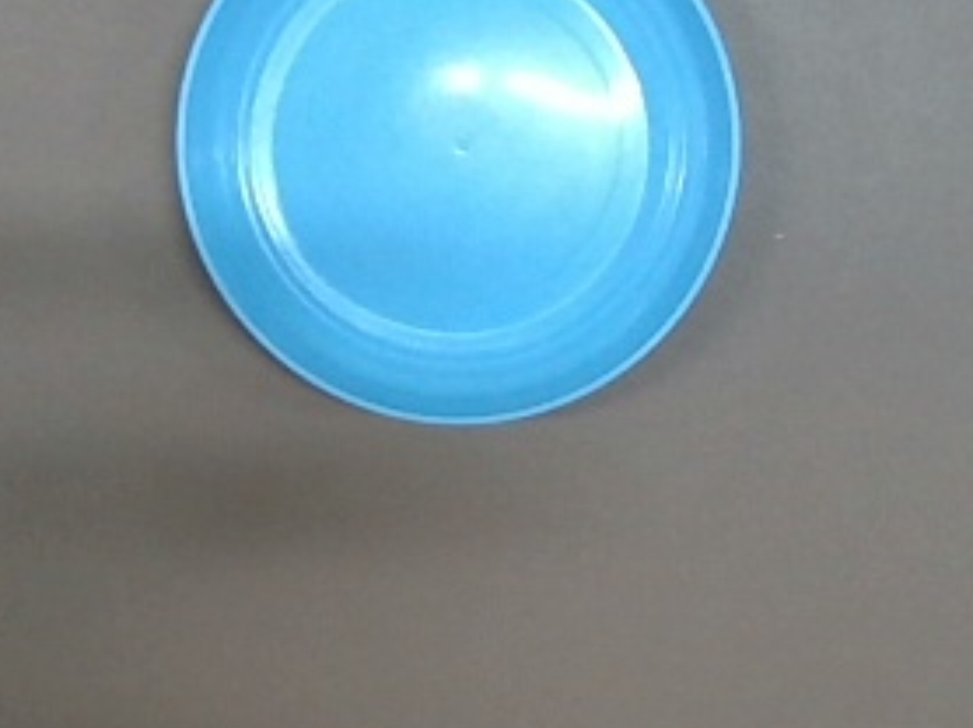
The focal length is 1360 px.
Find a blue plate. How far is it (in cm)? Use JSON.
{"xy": [460, 145], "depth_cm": 49.6}
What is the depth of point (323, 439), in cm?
51.4
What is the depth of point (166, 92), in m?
0.498
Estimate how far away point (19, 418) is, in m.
0.512
